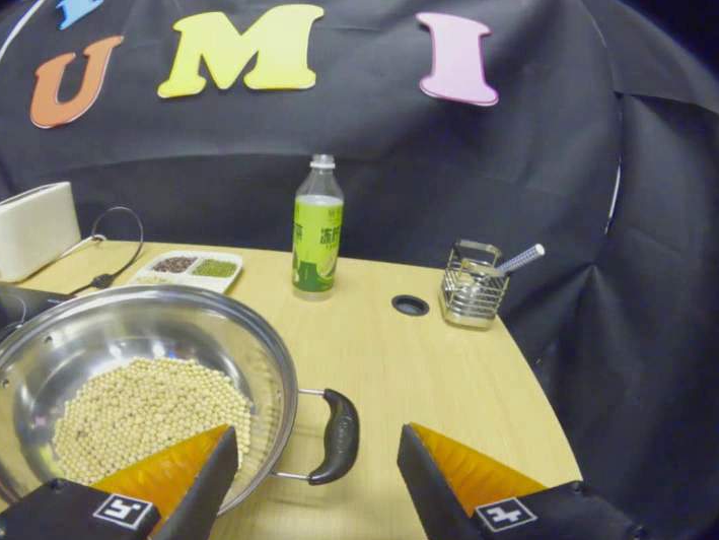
Which one is closer to the lens, point (79, 214) or point (267, 333), in this image?
It's point (267, 333).
Need depth of point (66, 451) from the camera.
Looks like 0.134 m.
Distance between point (266, 100) and point (79, 214) please
roughly 0.569 m
Estimate the distance from the camera to the pot @ (128, 392).
Close to 0.216 m.
Which has the larger distance to the camera, point (378, 404) or point (266, 100)?
I'd go with point (266, 100).
Which has the lower depth value, point (370, 472) or point (143, 132)?
It looks like point (370, 472) is nearer.
